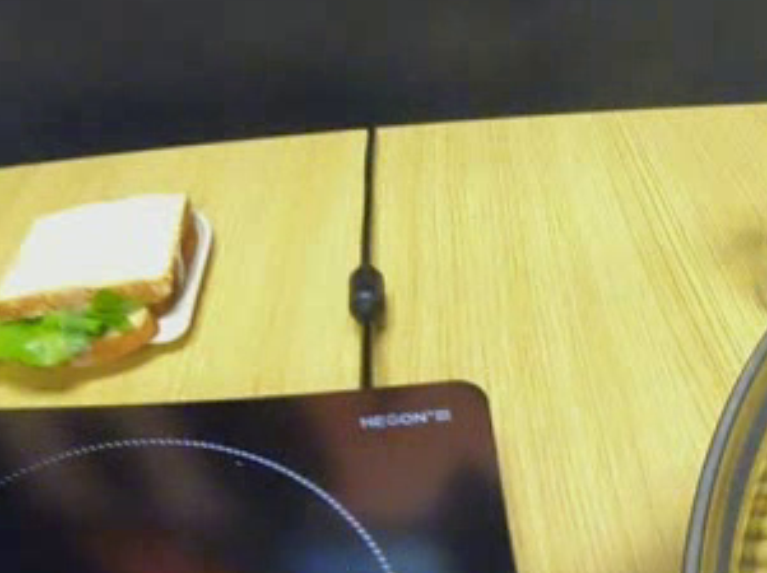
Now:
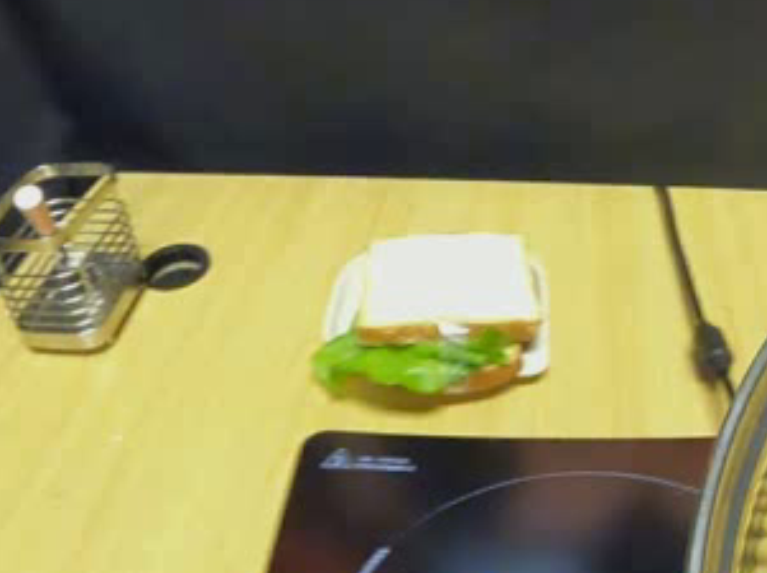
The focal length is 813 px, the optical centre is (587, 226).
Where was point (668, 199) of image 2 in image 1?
[378, 140]
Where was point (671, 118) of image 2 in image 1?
[395, 51]
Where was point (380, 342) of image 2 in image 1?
[11, 318]
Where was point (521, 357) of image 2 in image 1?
[153, 321]
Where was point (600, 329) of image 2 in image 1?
[264, 284]
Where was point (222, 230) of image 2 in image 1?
out of view
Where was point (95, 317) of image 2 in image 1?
out of view
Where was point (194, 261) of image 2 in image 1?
out of view
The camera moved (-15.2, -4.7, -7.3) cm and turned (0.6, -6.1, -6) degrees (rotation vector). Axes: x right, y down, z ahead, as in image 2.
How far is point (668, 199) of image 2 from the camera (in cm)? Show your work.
Same point in image 1: (378, 140)
Lens distortion: too large to triangulate
Depth by eye: about 68.7 cm
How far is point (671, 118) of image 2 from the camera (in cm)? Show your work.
Same point in image 1: (395, 51)
Lens distortion: too large to triangulate
Depth by eye: about 72.5 cm
